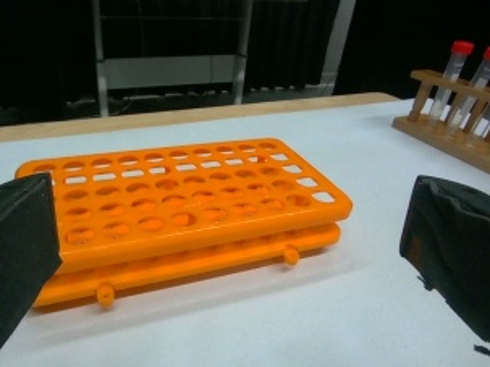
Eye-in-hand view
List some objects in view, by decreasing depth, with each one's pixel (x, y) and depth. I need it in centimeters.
1. glass test tube: [460, 50], 43.3 cm
2. orange plastic tube rack: [138, 219], 23.7 cm

